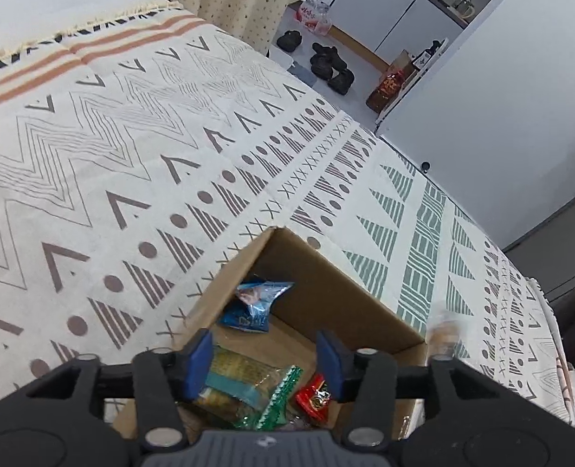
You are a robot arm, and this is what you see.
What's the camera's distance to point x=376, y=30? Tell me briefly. Point x=376, y=30 lies at roughly 2256 mm from the camera.
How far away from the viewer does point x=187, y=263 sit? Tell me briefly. In camera coordinates, point x=187, y=263 has a depth of 297 mm.
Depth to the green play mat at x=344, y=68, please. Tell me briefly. I can't spot any green play mat.
